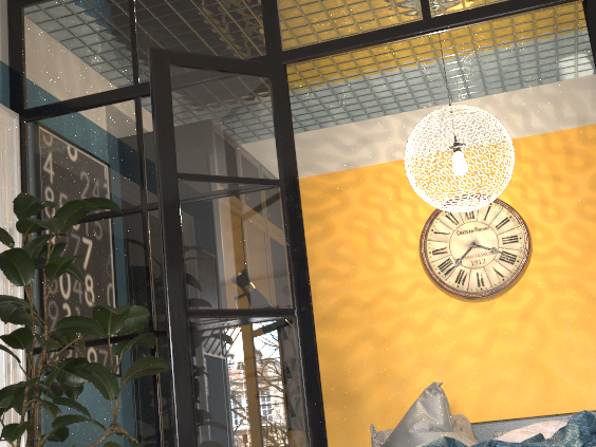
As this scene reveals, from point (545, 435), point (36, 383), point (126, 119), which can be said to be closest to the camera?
point (36, 383)

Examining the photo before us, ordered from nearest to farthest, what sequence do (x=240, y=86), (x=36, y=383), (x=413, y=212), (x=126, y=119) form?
(x=36, y=383) < (x=240, y=86) < (x=126, y=119) < (x=413, y=212)

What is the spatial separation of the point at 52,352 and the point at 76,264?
1.33 feet

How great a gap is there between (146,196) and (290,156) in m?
0.69

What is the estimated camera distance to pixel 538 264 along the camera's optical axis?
627 centimetres

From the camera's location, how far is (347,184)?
6.74 meters

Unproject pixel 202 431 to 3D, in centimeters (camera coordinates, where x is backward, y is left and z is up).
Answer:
(-347, 36, -77)

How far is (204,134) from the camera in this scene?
3818 millimetres

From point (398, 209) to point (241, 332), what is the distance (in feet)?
10.2

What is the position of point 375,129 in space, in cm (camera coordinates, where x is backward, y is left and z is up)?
(-677, -56, 68)

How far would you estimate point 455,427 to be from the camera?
17.7ft

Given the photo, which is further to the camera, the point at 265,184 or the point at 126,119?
the point at 126,119

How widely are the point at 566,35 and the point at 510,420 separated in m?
2.42

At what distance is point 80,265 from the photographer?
13.7 feet

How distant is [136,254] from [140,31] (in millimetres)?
1070

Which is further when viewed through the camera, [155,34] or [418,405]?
[418,405]

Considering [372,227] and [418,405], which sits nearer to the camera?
[418,405]

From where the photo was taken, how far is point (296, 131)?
6.88m

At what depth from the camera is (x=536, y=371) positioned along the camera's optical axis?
6.13 metres

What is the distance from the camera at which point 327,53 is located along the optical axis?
4.07 metres

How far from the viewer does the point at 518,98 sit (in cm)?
654

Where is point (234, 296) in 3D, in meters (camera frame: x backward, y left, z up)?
(-3.69, 0.25, -0.29)

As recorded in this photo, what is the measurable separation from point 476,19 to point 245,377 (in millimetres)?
1751
